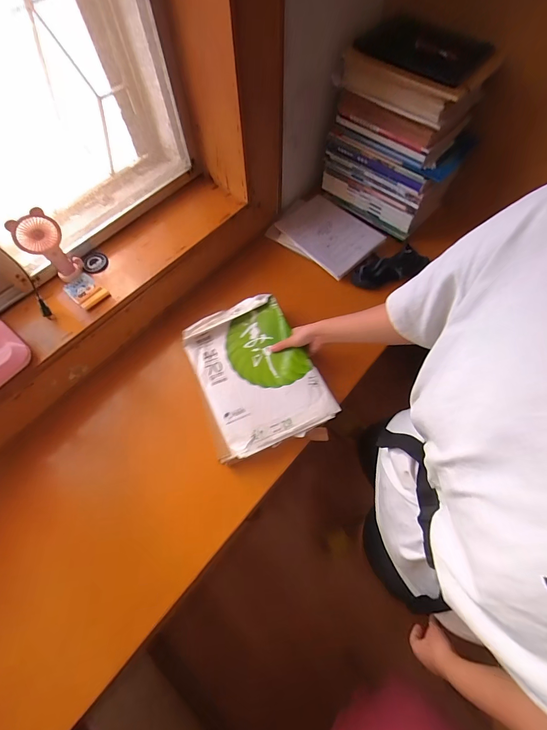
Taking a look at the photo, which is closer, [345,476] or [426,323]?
[426,323]

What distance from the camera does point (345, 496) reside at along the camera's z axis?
1.325 metres

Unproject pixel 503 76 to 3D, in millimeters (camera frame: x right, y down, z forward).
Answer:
(508, -635, 699)

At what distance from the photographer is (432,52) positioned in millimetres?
662

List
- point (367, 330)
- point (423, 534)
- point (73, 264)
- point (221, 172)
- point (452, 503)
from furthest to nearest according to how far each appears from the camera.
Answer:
point (221, 172) > point (73, 264) > point (367, 330) > point (423, 534) > point (452, 503)

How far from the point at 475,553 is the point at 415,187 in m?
0.797

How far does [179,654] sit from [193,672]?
68 millimetres

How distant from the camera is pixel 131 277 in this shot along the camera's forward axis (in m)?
0.733

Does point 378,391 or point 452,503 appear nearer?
point 452,503

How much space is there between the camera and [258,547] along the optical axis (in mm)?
1245

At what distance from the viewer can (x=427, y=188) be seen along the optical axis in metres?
0.763

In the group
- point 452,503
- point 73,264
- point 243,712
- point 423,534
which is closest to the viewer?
point 452,503

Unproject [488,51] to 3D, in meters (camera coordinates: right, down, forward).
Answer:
(0.438, -0.637, 0.646)

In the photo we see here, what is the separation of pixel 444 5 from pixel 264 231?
0.587 metres

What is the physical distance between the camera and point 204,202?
836mm

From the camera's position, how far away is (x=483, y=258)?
29.6 cm

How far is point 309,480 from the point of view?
1326 millimetres

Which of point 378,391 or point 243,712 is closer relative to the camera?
point 243,712

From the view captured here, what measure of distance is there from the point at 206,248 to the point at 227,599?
1.201 metres

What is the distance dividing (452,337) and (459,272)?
0.231 ft

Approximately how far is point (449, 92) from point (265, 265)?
54.9cm

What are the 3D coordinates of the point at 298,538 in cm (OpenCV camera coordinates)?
(10.1, 69.8, 128.0)

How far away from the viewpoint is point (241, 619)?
114.6cm
